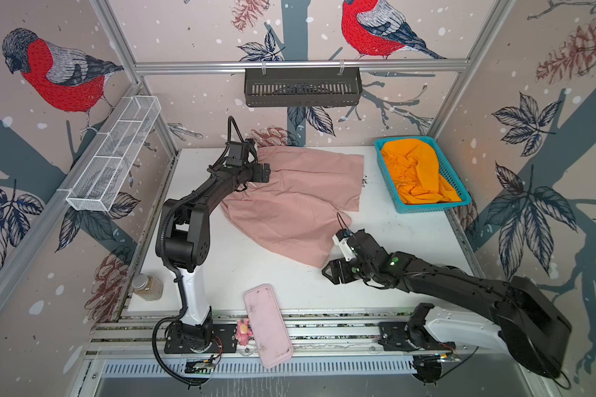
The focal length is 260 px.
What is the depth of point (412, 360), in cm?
71.3
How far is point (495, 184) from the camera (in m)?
0.820
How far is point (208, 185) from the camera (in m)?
0.637
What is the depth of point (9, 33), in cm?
55.4
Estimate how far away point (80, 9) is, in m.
0.734
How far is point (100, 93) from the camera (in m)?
0.813
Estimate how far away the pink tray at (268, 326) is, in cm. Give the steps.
Opposite edges: (251, 331), (284, 321)
True size ≈ 9.6 cm
Size in the image = sqrt((284 - 251)^2 + (331 - 321)^2) = 34 px
Depth = focal length * true size / size in the image = 260 * 9.6 / 34 = 73.4 cm
